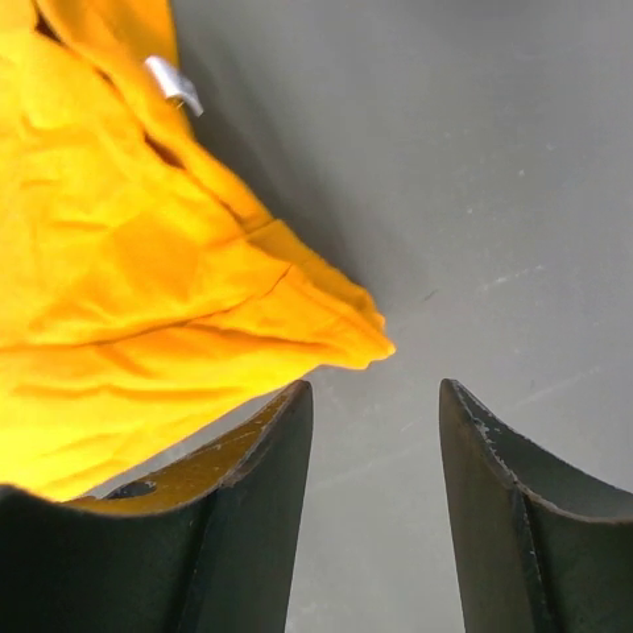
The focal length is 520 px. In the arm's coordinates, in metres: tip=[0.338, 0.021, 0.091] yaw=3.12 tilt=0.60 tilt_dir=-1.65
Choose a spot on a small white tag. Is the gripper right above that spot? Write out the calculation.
Small white tag: pixel (174, 85)
Where the gripper would land: (370, 327)
Offset right in the image ≈ -0.064 m
Offset up in the image ≈ 0.089 m
Image right, in the arm's axes = (cos(yaw), sin(yaw)) = (cos(3.12), sin(3.12)) = (-1.000, 0.022)
Image up, in the arm's axes = (-sin(yaw), cos(yaw)) = (-0.022, -1.000)
Move = offset right × image right + offset up × image up = -0.064 × (-1.000, 0.022) + 0.089 × (-0.022, -1.000) = (0.062, -0.090) m
Goal = tip + move = (0.338, 0.021) + (0.062, -0.090) = (0.400, -0.069) m
Distance to move = √(0.062² + (-0.090)²) = 0.109 m
Lined up (within 0.02 m)? 0.109 ≥ 0.02, so no
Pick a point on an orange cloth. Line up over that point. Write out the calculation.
Orange cloth: pixel (140, 300)
Where the gripper would land: (370, 327)
Offset right in the image ≈ -0.088 m
Offset up in the image ≈ 0.013 m
Image right, in the arm's axes = (cos(yaw), sin(yaw)) = (cos(3.12), sin(3.12)) = (-1.000, 0.022)
Image up, in the arm's axes = (-sin(yaw), cos(yaw)) = (-0.022, -1.000)
Move = offset right × image right + offset up × image up = -0.088 × (-1.000, 0.022) + 0.013 × (-0.022, -1.000) = (0.088, -0.015) m
Goal = tip + move = (0.338, 0.021) + (0.088, -0.015) = (0.426, 0.006) m
Distance to move = √(0.088² + (-0.015)²) = 0.089 m
Lined up before the move (within 0.02 m)? 0.089 ≥ 0.02, so no
